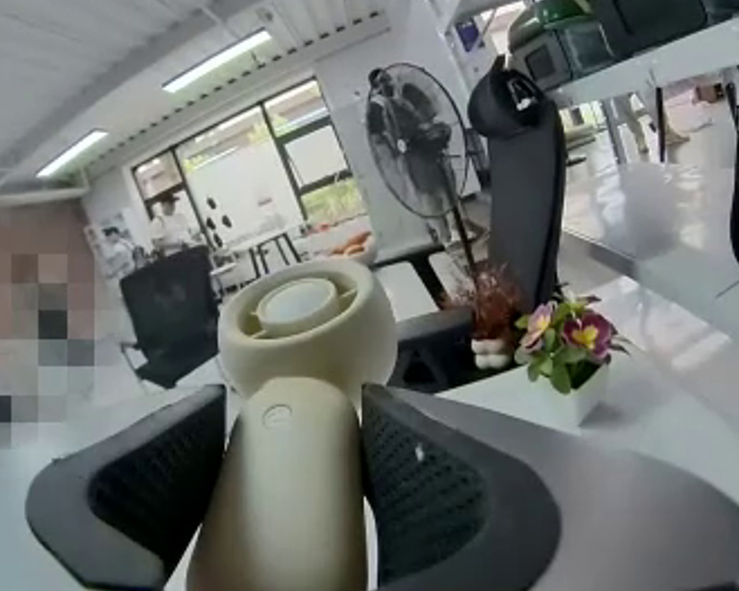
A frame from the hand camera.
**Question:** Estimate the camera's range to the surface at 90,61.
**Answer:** 180 centimetres.

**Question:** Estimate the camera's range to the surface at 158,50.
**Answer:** 203 centimetres.

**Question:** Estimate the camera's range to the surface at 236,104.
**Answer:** 371 centimetres.

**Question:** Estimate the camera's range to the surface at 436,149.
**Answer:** 154 centimetres.

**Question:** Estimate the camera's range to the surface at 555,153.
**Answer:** 55 centimetres.

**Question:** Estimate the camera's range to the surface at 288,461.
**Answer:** 9 centimetres.

